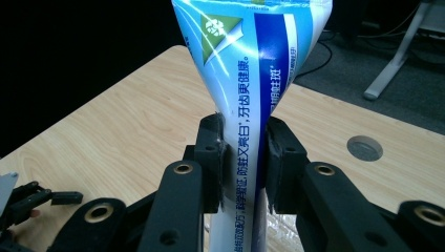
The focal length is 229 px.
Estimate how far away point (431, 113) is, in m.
1.15
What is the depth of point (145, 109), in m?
0.50
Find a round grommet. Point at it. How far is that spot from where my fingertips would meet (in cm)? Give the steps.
Where the fingertips would meet: pixel (240, 138), depth ≈ 11.2 cm
Round grommet: pixel (365, 147), depth ≈ 35.6 cm
Forward = object depth − fingertip depth = 35.6 − 11.2 = 24.4 cm
Right of the fingertips ≈ 21.7 cm
Down from the fingertips ≈ 2.8 cm
Total distance = √(forward² + right² + down²) = √(24.4² + 21.7² + 2.8²) = 32.8 cm
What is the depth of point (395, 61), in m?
1.36
